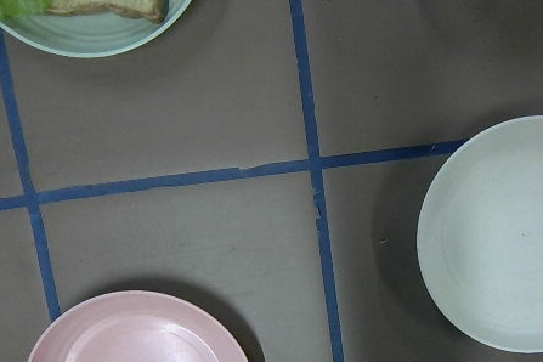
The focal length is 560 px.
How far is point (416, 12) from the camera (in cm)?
46.5
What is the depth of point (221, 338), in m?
0.494
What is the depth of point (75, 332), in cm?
48.7
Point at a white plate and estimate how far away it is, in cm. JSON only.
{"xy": [536, 230], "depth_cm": 49.2}
